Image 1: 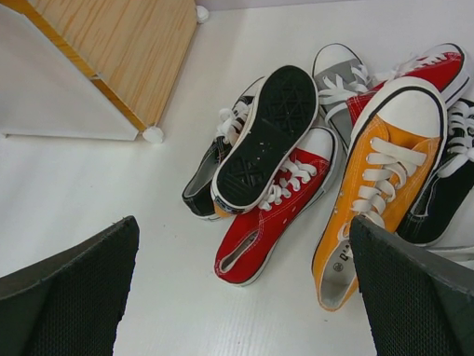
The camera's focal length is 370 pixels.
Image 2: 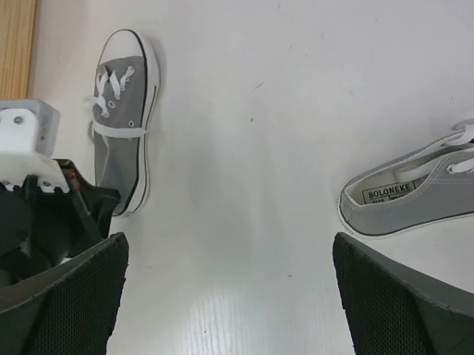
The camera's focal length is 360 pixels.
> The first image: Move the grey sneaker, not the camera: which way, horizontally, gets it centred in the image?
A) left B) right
A
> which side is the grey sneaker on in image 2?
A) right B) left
B
